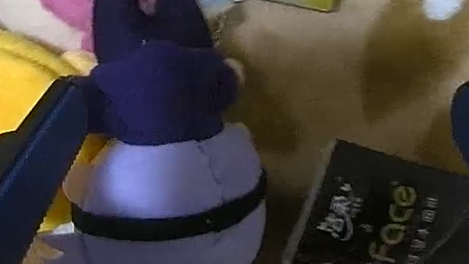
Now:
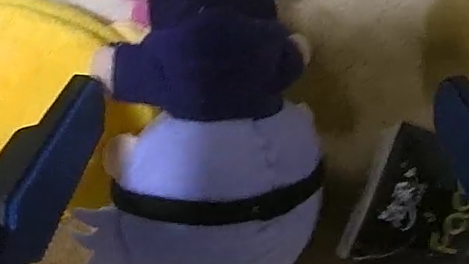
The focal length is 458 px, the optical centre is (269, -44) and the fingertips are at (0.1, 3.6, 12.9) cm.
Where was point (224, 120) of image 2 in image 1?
[171, 143]
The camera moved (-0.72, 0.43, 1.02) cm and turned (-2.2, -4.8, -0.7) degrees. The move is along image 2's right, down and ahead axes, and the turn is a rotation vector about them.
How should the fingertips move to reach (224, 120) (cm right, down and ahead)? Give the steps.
Same point in image 1: (171, 143)
Lens distortion: too large to triangulate
Depth by eye: about 10.5 cm
Right of the camera: about -1.1 cm
Down from the camera: about 4.0 cm
From the fingertips = (right, down, depth) - fingertips = (-1.1, 4.0, 10.5) - (0.1, 3.6, 12.9) = (-1.2, 0.4, -2.4) cm
Would closing now pinch that exact spot? yes
